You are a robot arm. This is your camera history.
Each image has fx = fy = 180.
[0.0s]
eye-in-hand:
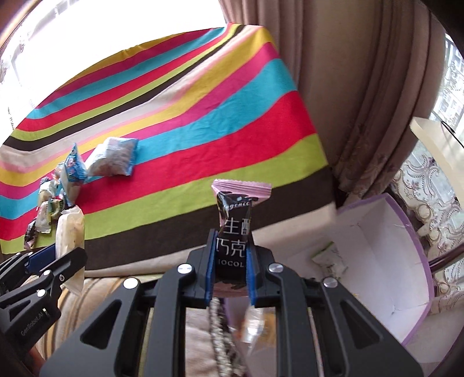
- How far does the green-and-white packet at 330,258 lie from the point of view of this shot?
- around 0.259 metres
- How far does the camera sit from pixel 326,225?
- around 0.183 metres
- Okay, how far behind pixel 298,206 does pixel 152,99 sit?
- around 0.180 metres
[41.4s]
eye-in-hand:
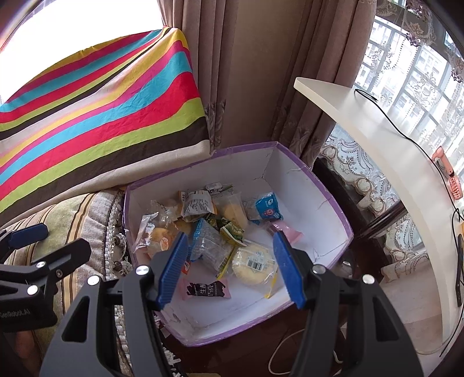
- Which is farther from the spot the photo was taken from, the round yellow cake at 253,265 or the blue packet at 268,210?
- the blue packet
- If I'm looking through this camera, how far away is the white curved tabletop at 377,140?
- around 0.196 metres
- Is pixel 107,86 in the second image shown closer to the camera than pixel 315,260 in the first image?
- no
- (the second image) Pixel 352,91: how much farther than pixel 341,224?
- around 0.073 metres
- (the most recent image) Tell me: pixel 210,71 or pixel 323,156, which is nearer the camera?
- pixel 210,71
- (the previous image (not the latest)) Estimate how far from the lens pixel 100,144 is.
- around 0.265 metres
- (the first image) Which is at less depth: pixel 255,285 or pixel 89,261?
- pixel 255,285
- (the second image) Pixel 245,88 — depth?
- around 0.665 metres
